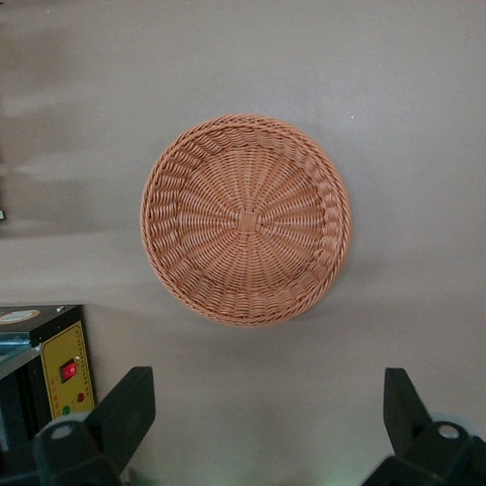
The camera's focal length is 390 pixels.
Where does the basket located at column 246, row 219 sit relative to the end effector, in its frame, along all three axes? Roughly is fine.
3 in to the left, 1 in up, 17 in forward
